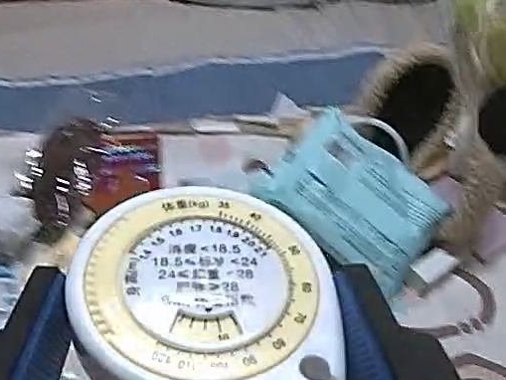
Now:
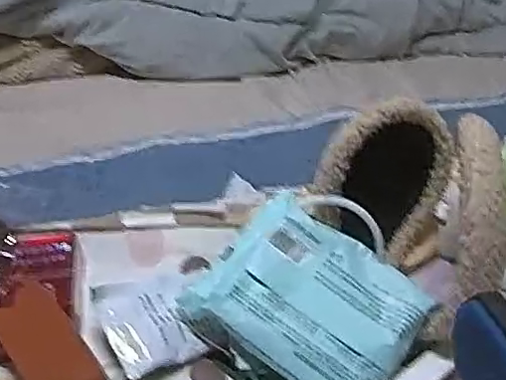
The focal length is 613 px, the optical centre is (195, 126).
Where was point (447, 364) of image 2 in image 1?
[453, 260]
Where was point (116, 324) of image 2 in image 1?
hidden
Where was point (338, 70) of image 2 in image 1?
[359, 8]
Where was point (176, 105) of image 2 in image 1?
[221, 29]
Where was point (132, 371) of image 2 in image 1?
hidden
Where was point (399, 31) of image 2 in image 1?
out of view
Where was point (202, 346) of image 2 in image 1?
hidden
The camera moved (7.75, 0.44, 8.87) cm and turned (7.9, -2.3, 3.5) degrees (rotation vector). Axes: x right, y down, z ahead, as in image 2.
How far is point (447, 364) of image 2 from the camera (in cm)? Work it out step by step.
Same point in image 1: (453, 260)
Lens distortion: too large to triangulate
Estimated depth ~ 34.2 cm
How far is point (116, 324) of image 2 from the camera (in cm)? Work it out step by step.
Same point in image 1: hidden, so can't triangulate
Estimated depth ~ 36.3 cm
